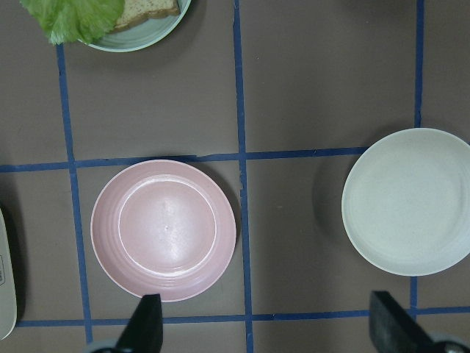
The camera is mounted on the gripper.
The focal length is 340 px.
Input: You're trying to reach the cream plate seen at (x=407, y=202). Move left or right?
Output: Right
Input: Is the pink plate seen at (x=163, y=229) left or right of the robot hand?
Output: Left
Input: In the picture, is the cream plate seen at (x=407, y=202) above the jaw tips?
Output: Yes
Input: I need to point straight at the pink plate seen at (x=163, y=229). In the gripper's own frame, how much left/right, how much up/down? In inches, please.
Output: Left 4.8 in, down 2.2 in
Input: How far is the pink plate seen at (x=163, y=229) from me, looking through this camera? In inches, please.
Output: 19.5 in
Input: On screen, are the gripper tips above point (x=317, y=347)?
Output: Yes
